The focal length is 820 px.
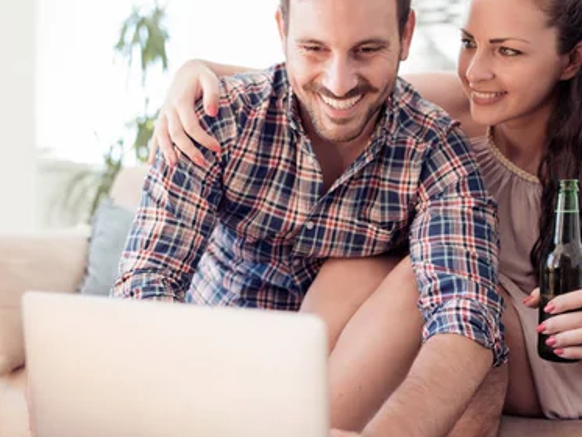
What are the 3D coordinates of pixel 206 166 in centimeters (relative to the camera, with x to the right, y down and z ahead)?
(-15, -9, 145)

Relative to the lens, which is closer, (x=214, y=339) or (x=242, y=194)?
(x=214, y=339)

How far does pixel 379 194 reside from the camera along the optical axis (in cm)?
152

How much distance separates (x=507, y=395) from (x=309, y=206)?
1.76ft

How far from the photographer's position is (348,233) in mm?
1549

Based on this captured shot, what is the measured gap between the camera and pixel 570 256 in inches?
49.4

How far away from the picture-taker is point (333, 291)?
58.7 inches

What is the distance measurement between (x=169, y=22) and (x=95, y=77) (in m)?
0.54

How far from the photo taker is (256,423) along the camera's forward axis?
70 cm

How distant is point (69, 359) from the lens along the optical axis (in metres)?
0.80

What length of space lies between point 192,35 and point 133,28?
49.2 inches

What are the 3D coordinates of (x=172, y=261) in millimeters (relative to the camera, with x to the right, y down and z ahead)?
(-199, 72, 1400)

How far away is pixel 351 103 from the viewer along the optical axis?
1429 millimetres

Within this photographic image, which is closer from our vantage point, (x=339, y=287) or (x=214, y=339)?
(x=214, y=339)

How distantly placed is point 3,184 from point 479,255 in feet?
10.1

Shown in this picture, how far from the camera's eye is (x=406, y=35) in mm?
1513

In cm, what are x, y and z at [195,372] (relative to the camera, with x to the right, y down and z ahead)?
(-8, 13, 72)

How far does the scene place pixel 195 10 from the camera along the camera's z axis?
5.53 m

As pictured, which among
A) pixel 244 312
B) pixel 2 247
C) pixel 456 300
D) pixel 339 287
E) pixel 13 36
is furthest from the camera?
pixel 13 36

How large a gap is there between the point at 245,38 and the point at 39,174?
2.05 metres

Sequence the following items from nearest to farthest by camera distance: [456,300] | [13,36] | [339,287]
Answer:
[456,300], [339,287], [13,36]

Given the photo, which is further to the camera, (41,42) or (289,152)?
(41,42)

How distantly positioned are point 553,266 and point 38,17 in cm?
364
